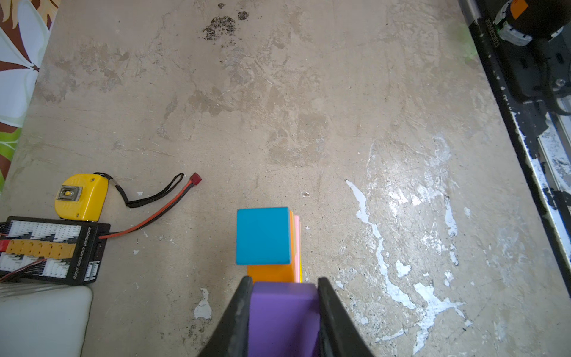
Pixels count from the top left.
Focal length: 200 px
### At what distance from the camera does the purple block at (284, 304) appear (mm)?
roughly 85 millimeters

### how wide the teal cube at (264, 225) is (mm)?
roughly 30 millimeters

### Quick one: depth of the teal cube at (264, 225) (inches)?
roughly 4.4 inches

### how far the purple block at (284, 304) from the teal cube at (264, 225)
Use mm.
roughly 39 millimeters

